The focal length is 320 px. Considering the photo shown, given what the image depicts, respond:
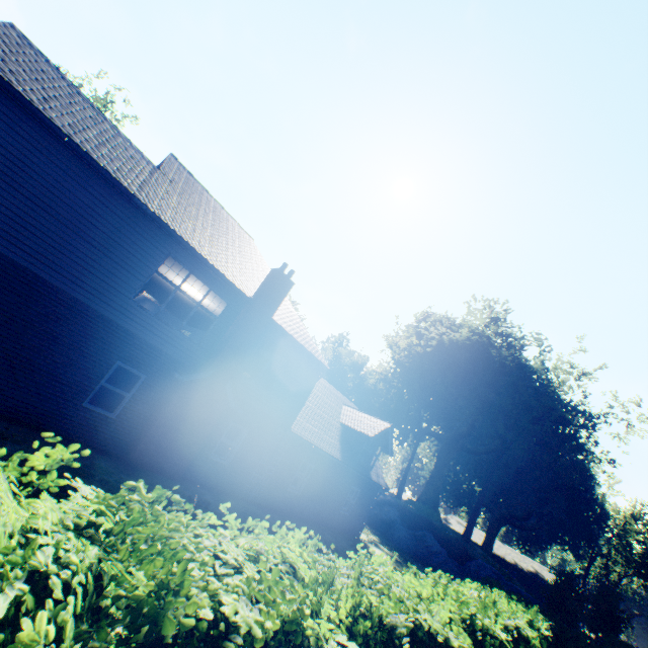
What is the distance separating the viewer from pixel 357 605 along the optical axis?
13.4 ft

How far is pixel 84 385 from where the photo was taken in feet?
32.2

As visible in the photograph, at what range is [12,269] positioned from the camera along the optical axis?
27.8ft

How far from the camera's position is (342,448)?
63.3ft

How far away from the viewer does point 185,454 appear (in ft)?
38.1

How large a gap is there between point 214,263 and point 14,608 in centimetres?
1111

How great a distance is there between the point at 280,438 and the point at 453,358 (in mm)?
33069

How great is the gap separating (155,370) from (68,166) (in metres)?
6.45

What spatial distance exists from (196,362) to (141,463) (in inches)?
144

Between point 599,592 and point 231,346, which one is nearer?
point 231,346

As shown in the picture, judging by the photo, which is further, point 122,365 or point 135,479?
point 122,365

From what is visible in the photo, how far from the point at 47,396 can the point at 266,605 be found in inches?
385

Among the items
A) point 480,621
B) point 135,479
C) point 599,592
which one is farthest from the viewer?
point 599,592

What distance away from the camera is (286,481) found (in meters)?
15.8

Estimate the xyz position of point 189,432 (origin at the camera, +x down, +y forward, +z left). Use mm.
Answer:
(3903, 11617, 4810)

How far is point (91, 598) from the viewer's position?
198 cm

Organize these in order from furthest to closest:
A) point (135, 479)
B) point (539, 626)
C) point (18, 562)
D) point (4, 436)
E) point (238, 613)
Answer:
1. point (539, 626)
2. point (135, 479)
3. point (4, 436)
4. point (238, 613)
5. point (18, 562)

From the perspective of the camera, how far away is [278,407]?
1500cm

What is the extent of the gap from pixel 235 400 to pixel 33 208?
836cm

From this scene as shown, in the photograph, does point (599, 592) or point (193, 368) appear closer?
point (193, 368)

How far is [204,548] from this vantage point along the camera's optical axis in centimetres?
270

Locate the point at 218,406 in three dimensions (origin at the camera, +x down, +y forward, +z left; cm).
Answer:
(312, 1225, 400)

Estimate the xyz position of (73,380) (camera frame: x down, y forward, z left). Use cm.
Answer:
(167, 962, 744)
